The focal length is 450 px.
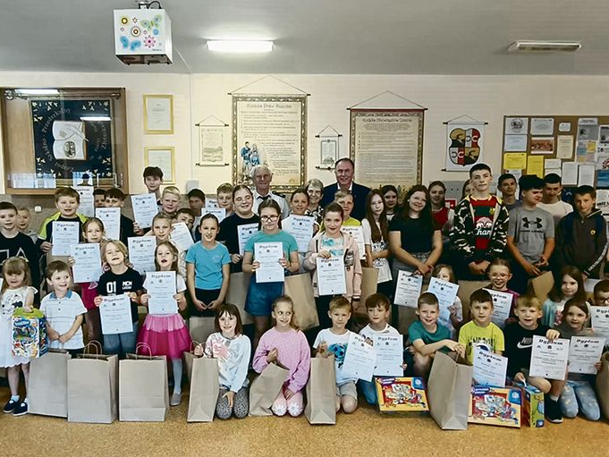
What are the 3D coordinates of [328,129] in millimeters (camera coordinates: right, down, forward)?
(260, -1146, 5258)

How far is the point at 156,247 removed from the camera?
3069 millimetres

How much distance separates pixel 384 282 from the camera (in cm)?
369

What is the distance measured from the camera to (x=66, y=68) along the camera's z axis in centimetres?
469

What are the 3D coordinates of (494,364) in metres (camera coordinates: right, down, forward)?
(1.11, 0.81, 2.80)

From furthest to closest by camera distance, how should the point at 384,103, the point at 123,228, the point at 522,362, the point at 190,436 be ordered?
the point at 384,103 → the point at 123,228 → the point at 522,362 → the point at 190,436

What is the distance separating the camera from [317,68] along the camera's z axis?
16.2 feet

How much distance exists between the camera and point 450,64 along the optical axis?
16.2 ft

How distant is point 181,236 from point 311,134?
98.6 inches

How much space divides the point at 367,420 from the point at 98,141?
4.03 metres

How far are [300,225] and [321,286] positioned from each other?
1.65 feet

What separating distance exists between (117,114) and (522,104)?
464 centimetres

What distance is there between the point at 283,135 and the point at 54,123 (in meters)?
2.56

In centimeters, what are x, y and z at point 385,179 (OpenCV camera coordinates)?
(93, -58, 539)

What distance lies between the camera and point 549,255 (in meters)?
3.87

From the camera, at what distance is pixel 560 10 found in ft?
11.3

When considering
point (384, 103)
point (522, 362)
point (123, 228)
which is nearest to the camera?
point (522, 362)

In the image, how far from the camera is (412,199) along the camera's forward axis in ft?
11.9

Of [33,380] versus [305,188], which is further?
[305,188]

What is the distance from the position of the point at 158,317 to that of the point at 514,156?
450 centimetres

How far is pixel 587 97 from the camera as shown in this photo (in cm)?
556

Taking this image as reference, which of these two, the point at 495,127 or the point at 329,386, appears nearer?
the point at 329,386

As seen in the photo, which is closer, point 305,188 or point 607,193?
point 305,188
